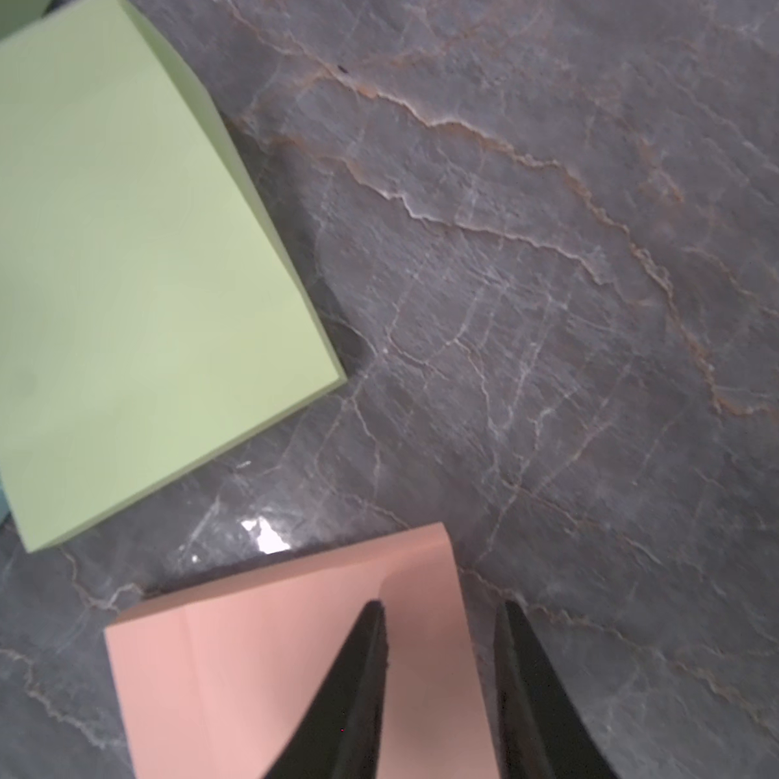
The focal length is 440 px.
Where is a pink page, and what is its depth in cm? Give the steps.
Pixel: (222, 653)
Edges: (124, 722), (472, 650)
Apparent size = √((472 − 124)² + (722 − 650)²) = 355 px
Real size ≈ 7.9 cm
Depth = focal length × real size ÷ apparent size = 440 × 7.9 ÷ 355 = 9.8 cm
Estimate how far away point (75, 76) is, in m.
0.079
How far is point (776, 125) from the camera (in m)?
0.116
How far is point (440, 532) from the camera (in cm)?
10.4
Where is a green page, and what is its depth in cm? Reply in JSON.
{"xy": [45, 250], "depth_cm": 8.7}
